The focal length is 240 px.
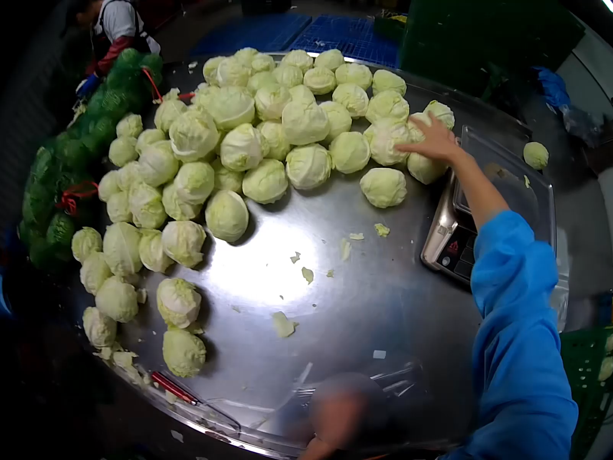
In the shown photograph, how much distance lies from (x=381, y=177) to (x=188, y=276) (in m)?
0.463

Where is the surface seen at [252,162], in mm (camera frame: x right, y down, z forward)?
(-103, -127, 429)

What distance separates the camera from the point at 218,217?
0.427m

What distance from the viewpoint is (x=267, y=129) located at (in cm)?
47.6

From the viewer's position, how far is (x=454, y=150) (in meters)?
0.314

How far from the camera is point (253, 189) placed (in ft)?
1.470

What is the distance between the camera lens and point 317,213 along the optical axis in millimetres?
511

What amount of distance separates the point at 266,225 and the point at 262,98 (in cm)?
27.1

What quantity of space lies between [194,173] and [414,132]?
1.655 ft

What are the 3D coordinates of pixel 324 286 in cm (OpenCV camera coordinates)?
(3.4, 11.3, 46.7)

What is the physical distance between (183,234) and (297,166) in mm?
265

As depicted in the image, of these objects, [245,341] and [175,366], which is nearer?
[175,366]

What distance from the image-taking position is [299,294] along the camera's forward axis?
18.17 inches

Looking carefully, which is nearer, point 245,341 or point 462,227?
point 462,227

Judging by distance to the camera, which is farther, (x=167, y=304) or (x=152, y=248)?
(x=152, y=248)

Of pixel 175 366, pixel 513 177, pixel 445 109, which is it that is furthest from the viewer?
pixel 445 109

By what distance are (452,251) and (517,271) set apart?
0.251 metres

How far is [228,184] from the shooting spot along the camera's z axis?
0.465m

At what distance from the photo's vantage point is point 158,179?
0.411 m

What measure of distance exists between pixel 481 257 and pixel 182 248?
1.651 feet

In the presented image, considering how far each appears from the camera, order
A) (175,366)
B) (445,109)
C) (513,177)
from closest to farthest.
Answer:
1. (175,366)
2. (513,177)
3. (445,109)

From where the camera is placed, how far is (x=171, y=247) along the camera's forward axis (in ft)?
1.387

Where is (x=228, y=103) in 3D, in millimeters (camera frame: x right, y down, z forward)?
(-163, -249, 404)
